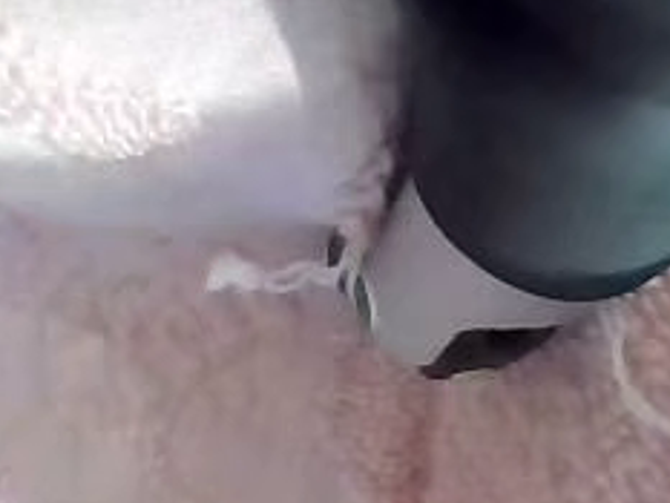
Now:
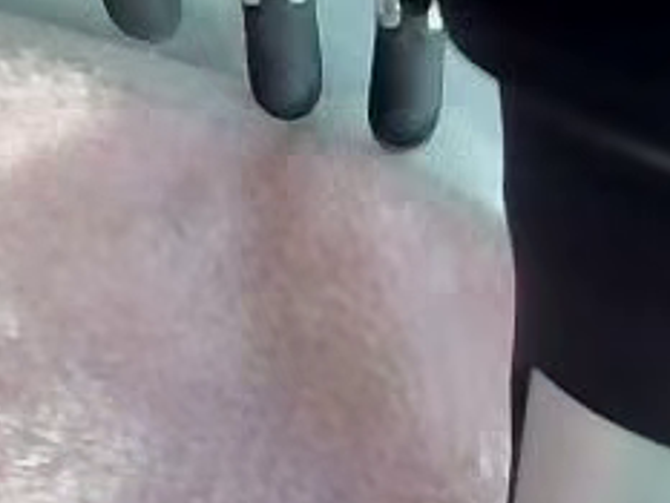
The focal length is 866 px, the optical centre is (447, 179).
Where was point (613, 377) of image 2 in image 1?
on the gripper
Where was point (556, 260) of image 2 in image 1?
on the gripper
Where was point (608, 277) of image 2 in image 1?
on the gripper
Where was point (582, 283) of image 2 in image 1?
on the gripper
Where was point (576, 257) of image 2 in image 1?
on the gripper
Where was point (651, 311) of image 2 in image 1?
on the gripper
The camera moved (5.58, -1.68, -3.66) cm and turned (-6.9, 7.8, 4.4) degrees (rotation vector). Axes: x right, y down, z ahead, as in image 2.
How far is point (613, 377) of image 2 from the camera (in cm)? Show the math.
Same point in image 1: it moves with the camera, so can't triangulate
Depth: about 6.9 cm
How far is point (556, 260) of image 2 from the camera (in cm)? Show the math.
Same point in image 1: it moves with the camera, so can't triangulate
Depth: about 6.7 cm
